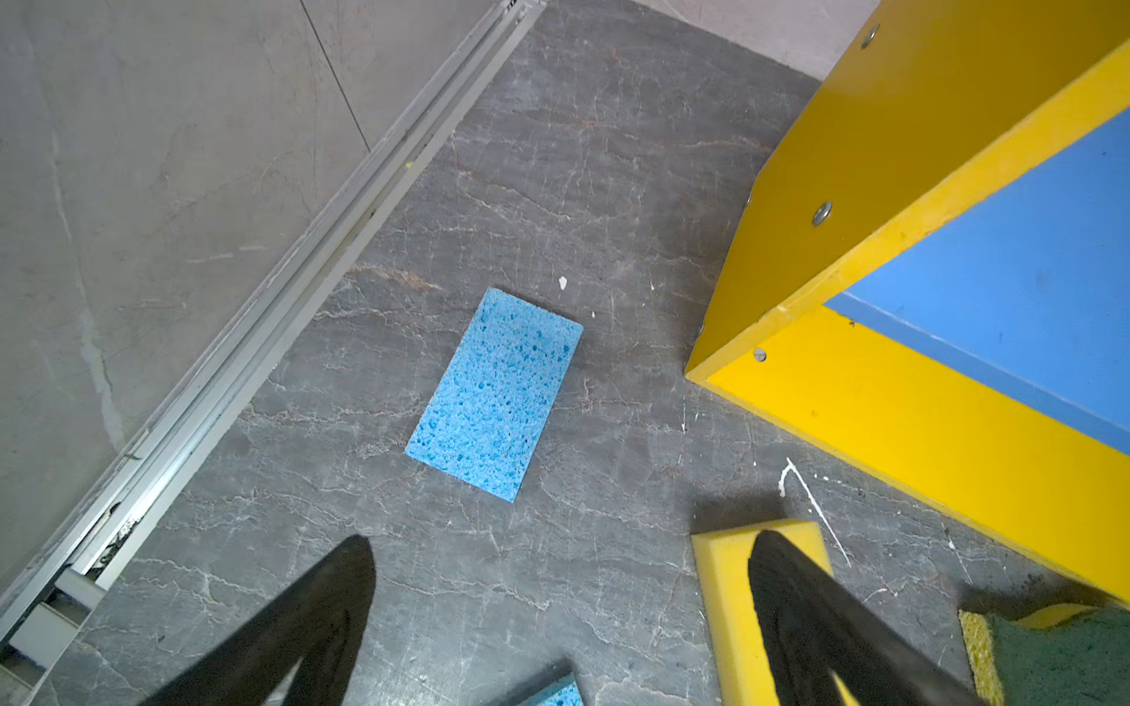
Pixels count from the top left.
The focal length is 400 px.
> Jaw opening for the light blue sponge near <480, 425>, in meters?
approximately 0.074 m
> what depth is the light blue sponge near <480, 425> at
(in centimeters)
approximately 25.7 cm
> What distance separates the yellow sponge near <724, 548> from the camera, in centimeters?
approximately 22.8 cm
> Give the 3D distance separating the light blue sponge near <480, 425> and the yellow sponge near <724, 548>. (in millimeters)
approximately 161 mm
